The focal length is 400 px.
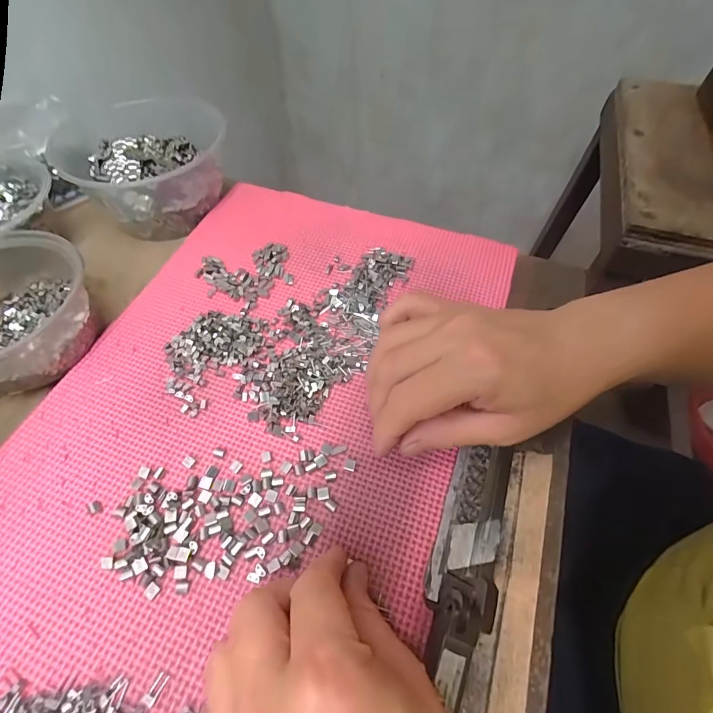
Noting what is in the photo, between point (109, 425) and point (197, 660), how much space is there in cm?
14.7

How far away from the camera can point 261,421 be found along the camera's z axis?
259mm

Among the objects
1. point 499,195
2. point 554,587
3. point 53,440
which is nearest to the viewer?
point 554,587

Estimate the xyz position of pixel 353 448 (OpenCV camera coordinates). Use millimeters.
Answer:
(-2, 56, 249)

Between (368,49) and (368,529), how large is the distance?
32.61 inches

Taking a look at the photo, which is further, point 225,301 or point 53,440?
point 225,301

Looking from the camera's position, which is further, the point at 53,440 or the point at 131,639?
the point at 53,440

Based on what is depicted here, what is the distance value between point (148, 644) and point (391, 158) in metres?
1.05

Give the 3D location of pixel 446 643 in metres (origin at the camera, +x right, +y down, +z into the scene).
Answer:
(0.040, 0.127, 0.180)

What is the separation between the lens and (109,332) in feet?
0.99

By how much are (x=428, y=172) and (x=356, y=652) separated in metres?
1.04

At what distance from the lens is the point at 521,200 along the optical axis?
1063mm

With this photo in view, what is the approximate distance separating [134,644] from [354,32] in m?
0.91

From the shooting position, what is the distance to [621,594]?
1.270 ft

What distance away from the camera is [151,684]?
185mm

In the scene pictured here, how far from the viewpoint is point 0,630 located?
198 millimetres

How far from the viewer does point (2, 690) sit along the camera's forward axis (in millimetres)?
183

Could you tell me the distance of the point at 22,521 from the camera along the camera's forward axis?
22.6cm

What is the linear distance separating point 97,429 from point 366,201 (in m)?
1.06

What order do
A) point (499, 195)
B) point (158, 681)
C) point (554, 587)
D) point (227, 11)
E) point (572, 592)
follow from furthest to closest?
point (499, 195)
point (227, 11)
point (572, 592)
point (554, 587)
point (158, 681)

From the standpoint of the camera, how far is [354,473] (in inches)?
9.43

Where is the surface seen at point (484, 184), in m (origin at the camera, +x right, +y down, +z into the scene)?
(0.320, -0.430, 1.011)

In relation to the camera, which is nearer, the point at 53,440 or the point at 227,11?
the point at 53,440
